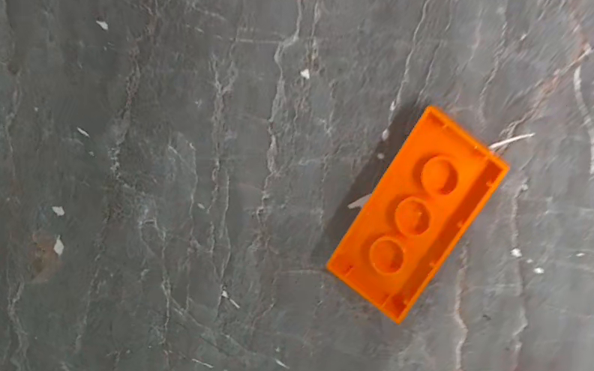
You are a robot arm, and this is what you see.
In the real scene, the point at x=110, y=163 and the point at x=409, y=30 are separated by 12.7 centimetres, point to point.
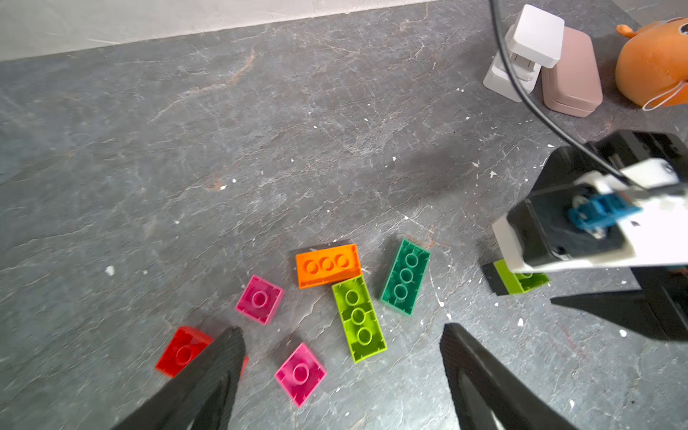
In the real scene, the point at x=545, y=46 and the point at x=371, y=329 are separated by 41.1 centimetres, point to point.
